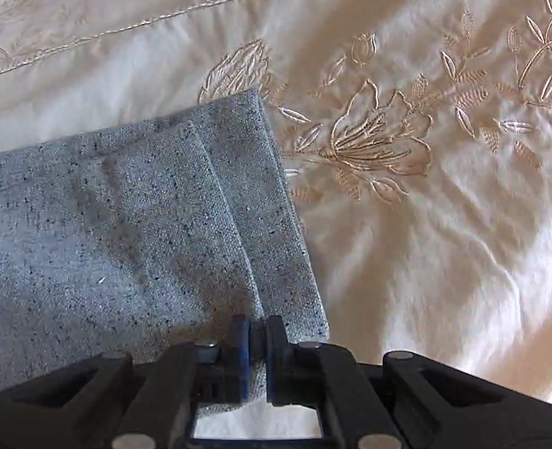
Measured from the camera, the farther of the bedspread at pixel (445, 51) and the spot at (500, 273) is the bedspread at pixel (445, 51).
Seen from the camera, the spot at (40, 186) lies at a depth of 200 mm.
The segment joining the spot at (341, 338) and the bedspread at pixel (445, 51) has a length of 163 mm.
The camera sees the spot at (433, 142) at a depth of 199 mm.
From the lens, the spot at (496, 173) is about 186 mm away.
